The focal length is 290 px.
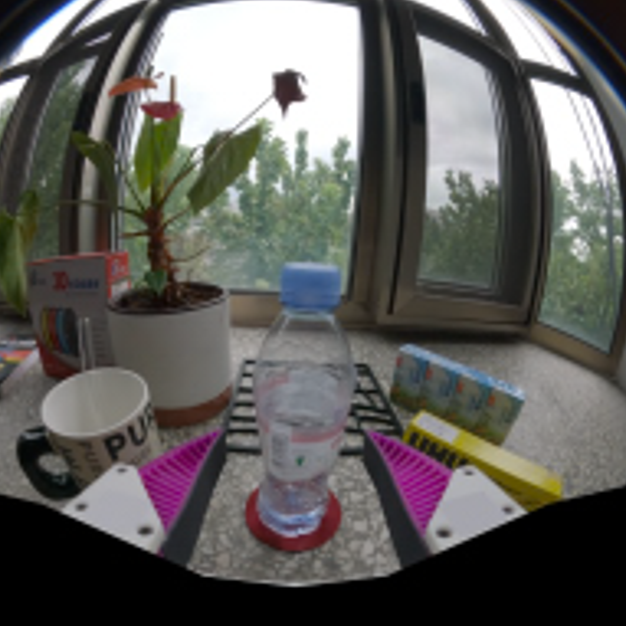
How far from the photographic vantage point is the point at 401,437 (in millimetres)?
335

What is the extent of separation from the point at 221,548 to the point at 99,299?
34.6 cm

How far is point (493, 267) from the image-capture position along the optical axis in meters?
0.765

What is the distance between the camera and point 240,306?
70.5 centimetres

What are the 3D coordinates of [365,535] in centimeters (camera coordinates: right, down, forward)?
(5.1, 19.8, 19.5)

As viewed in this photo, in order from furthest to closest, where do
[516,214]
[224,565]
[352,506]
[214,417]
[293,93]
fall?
1. [516,214]
2. [214,417]
3. [293,93]
4. [352,506]
5. [224,565]

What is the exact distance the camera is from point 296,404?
140 mm

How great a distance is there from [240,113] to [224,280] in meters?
0.438

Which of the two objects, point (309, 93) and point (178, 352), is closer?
point (178, 352)

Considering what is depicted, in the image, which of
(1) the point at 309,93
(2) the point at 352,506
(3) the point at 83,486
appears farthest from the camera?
(1) the point at 309,93

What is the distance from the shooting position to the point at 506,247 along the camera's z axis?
73.6cm

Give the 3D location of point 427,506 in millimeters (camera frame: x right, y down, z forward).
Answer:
(42, 68, 78)

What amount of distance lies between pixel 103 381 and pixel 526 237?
102.7cm

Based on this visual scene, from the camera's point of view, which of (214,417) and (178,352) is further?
(214,417)

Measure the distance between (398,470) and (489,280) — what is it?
34.19 inches

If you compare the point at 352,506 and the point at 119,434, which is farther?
the point at 352,506

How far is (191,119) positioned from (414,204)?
57.7 centimetres

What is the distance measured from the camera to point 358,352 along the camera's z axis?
0.598 m

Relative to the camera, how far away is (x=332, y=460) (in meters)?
0.165

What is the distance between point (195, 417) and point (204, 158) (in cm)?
36.5

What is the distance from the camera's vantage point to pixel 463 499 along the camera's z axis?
0.240 feet

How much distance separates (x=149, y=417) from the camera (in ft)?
0.544

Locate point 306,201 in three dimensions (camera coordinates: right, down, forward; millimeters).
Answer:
(-13, -271, 661)
